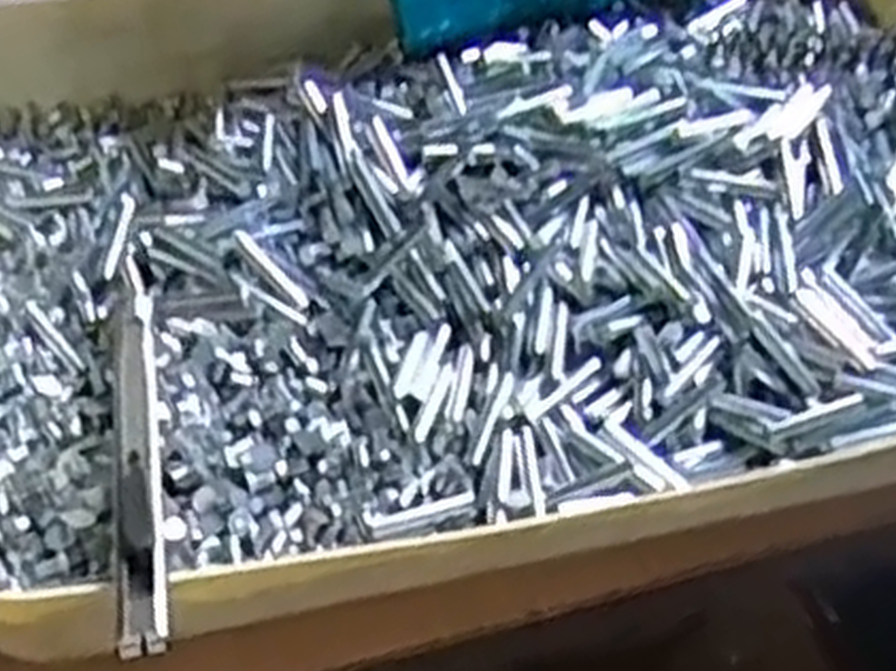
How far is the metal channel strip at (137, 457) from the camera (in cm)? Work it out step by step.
Edge pixels: (130, 256), (142, 657)
Real size ≈ 10.0 cm
Size in the image = √((142 − 130)² + (657 − 256)²) = 401 px
Focal length ≈ 1280 px
Distance from the camera = focal length × real size ÷ size in the image = 1280 × 10.0 ÷ 401 = 31.9 cm
